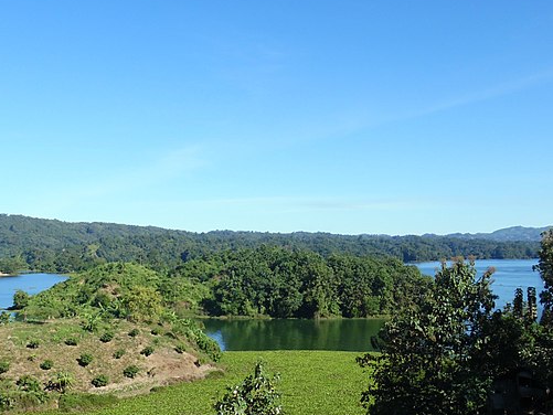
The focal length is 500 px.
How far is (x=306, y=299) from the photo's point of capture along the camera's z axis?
75.0m

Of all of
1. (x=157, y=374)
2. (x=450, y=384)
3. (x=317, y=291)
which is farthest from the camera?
(x=317, y=291)

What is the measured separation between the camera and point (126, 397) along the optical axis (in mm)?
26987

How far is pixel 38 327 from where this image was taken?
3123 centimetres

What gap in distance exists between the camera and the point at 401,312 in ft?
42.8

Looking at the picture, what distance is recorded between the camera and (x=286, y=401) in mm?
25335

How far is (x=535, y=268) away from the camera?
77.9ft

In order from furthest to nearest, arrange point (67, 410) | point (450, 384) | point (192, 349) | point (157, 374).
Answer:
point (192, 349) → point (157, 374) → point (67, 410) → point (450, 384)

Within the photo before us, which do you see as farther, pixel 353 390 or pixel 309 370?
pixel 309 370

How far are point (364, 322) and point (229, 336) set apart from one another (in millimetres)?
20106

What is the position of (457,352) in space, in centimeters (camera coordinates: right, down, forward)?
(448, 363, 1217)

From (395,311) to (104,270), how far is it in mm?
69802

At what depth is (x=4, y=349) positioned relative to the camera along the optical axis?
89.3 ft

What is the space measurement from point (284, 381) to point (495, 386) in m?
19.1

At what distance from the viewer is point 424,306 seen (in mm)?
12721

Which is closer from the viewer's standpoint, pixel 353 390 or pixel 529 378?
pixel 529 378

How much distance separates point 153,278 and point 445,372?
230 ft

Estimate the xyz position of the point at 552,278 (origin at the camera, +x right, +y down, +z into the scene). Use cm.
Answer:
(933, 246, 1682)

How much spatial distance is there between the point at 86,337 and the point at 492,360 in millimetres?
25778

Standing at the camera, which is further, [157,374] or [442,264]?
[157,374]

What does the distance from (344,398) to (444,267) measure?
1541cm

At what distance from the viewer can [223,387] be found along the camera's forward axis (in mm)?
28780

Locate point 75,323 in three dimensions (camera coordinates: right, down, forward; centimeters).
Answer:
(-1345, 789, 3289)
